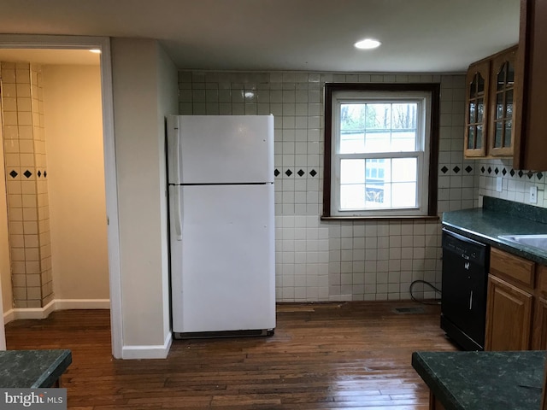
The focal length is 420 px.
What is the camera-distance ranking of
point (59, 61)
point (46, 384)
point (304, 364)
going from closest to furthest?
point (46, 384) → point (304, 364) → point (59, 61)

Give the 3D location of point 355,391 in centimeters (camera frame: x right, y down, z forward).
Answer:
(49, 112, 251)

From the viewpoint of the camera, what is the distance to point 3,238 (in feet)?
11.8

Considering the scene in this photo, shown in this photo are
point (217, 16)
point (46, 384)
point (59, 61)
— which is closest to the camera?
point (46, 384)

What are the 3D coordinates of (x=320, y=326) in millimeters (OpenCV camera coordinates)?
(384, 1005, 3467)

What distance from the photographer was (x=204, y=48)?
2.96 metres

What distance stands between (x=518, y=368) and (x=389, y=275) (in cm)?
301

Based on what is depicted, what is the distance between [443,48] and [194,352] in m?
2.79

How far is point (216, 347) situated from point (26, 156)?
89.8 inches

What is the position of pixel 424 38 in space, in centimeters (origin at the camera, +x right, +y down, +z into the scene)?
(98, -108, 272)

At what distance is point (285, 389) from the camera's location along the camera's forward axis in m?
2.52

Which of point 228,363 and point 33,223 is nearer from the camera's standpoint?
point 228,363

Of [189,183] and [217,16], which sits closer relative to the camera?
[217,16]

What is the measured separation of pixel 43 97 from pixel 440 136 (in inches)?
142

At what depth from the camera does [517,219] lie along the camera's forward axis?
3230 millimetres

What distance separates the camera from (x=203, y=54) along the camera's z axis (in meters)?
3.13

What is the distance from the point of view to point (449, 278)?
3.08 meters

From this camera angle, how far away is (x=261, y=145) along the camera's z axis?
10.1 ft

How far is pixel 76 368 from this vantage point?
2.79 m

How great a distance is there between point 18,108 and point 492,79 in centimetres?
379

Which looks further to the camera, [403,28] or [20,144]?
[20,144]

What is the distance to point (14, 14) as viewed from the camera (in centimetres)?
222

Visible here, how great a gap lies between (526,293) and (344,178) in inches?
77.8
